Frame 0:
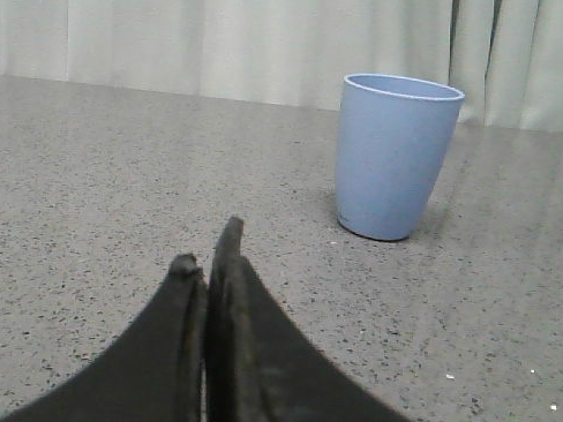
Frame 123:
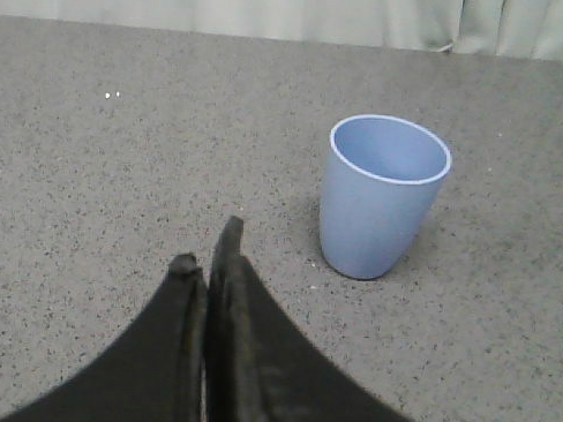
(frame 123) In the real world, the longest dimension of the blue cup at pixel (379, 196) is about 0.12 meters.
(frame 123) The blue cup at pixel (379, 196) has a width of 0.07 meters.
